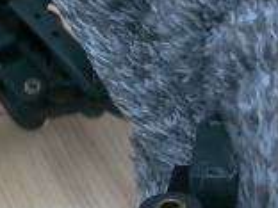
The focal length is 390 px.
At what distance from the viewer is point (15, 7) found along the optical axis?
15.3cm

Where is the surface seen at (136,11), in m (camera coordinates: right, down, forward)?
(0.000, -0.028, 0.121)

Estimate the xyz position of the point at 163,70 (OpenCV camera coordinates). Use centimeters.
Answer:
(0.7, -1.0, 11.3)

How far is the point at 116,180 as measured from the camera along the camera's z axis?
0.247 m

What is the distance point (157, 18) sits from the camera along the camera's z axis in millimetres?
115

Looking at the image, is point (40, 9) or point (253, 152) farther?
point (40, 9)

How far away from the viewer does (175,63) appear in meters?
0.109

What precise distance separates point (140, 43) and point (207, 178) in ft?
0.186

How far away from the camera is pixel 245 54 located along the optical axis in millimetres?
86

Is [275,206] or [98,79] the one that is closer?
[275,206]

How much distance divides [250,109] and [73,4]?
67mm

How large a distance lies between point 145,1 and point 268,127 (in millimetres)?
61

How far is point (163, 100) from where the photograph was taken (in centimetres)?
11.4

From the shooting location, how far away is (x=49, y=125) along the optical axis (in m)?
0.285

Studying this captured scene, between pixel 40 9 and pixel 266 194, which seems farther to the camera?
pixel 40 9

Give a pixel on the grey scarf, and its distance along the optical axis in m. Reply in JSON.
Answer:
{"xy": [212, 25], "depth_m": 0.098}

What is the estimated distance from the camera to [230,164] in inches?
3.07
